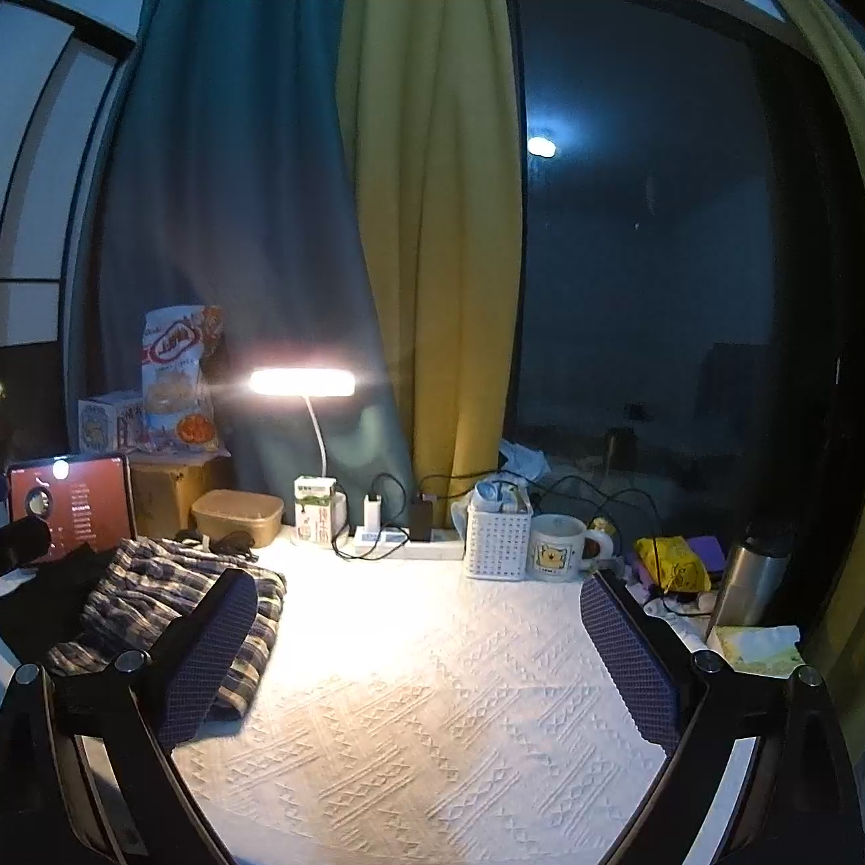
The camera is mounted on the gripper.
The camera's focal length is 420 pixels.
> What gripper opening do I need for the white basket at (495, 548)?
About 3.7 in across.
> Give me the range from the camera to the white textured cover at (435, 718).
13.7 in from the camera.
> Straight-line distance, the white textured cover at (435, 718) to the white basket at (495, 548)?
Roughly 11.7 in in a straight line.
